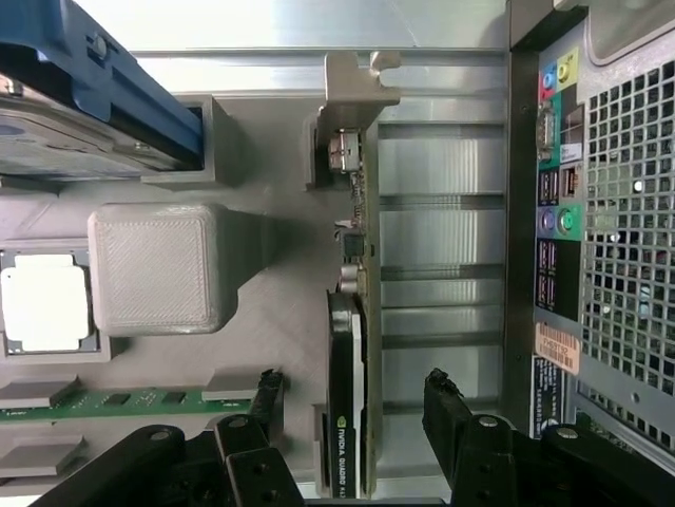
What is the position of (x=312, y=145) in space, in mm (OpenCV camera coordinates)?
(-11, -50, 184)

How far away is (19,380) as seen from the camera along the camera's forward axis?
0.729ft

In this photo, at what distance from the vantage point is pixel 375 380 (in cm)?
23.1

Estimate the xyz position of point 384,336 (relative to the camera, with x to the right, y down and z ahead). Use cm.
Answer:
(2.7, 4.5, 23.9)

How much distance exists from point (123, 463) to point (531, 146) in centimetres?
21.9

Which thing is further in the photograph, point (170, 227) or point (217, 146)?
point (217, 146)

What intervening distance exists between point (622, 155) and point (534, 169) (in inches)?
2.34

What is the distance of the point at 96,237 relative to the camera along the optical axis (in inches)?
3.37

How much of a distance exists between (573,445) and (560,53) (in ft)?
0.589

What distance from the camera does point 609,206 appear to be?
164 millimetres

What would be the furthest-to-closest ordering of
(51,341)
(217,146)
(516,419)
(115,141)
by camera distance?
(516,419), (51,341), (217,146), (115,141)

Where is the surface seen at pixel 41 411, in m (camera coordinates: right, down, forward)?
(-0.147, 0.076, 0.205)

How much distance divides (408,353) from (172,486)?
17.0 cm

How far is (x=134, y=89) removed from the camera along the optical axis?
0.118 m

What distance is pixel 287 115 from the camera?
22.1cm

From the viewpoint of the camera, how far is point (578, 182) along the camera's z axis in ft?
0.601

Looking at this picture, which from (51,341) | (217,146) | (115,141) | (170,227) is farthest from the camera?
(51,341)

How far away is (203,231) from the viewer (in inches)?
3.38

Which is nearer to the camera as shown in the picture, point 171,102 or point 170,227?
point 170,227

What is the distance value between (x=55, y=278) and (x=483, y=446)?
0.694ft

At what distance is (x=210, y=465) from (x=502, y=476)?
0.062 meters

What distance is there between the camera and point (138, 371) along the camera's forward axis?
0.747ft

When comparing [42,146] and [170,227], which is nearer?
[170,227]
